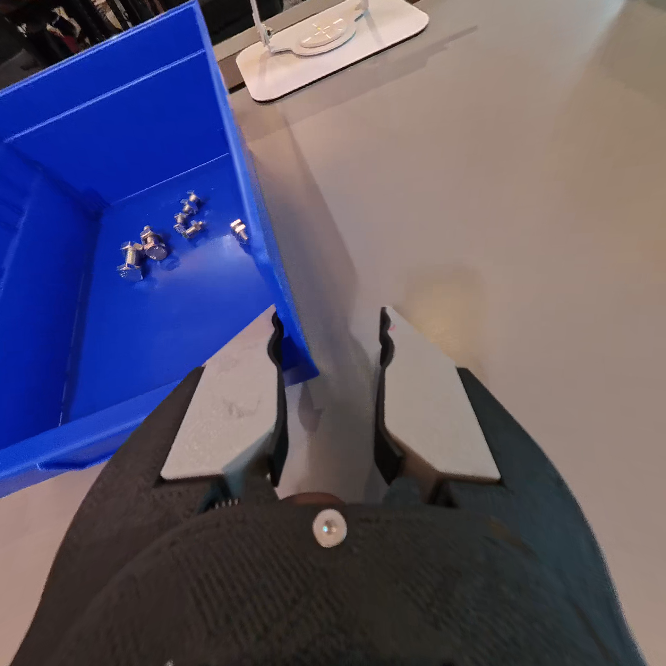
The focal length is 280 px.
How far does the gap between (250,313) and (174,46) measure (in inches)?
9.04

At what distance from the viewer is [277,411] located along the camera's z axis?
3.00 inches

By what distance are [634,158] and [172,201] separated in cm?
38.2

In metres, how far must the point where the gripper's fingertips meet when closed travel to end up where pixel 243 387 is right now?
0.08

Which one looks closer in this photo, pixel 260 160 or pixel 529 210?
pixel 529 210

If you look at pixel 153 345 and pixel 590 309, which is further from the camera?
pixel 153 345

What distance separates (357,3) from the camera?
380mm

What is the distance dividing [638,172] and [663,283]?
8.8cm

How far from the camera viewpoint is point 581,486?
12.5 cm

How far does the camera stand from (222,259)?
0.771ft

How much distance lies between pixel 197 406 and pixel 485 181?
24.3cm

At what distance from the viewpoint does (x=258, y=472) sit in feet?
0.23

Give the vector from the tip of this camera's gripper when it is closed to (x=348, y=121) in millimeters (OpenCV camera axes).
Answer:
(16, -198, 128)

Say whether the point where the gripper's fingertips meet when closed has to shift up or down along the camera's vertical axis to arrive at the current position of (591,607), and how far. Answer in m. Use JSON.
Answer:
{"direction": "down", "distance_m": 0.058}

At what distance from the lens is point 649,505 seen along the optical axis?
0.385ft

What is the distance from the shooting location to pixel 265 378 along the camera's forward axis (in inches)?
3.43

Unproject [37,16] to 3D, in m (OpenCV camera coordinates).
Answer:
(-1.384, -1.485, 1.311)

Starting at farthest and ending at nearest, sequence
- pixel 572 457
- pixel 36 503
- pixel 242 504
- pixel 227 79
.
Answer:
pixel 227 79 > pixel 36 503 > pixel 572 457 > pixel 242 504

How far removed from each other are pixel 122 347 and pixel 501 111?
1.205 feet

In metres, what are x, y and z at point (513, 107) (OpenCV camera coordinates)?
(0.154, -0.192, 0.238)

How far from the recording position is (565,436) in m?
0.13

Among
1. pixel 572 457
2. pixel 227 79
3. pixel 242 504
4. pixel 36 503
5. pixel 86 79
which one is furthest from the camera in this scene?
pixel 227 79

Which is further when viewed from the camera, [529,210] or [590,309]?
[529,210]

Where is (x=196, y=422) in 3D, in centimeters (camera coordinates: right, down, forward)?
(-3.6, 2.4, 7.3)

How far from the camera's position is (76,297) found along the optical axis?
251mm

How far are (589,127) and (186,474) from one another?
12.87 inches

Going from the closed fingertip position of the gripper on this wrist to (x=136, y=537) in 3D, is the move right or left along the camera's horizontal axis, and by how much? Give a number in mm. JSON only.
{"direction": "left", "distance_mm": 36}
